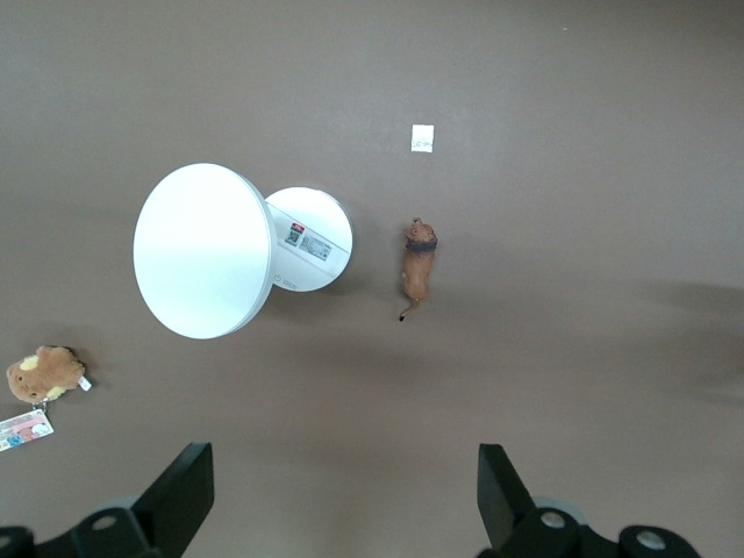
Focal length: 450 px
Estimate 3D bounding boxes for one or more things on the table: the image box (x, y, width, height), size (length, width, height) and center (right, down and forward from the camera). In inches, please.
1. white round lamp: [133, 164, 219, 175]; [5.3, 4.4, 10.1]; [-3.7, -1.3, 16.1] in
2. brown animal figurine: [399, 217, 38, 105]; [4.4, 1.2, 2.7]; [2.0, -0.4, 20.0] in
3. brown plush toy: [7, 346, 78, 57]; [2.7, 2.3, 1.7]; [-15.6, 4.5, 21.7] in

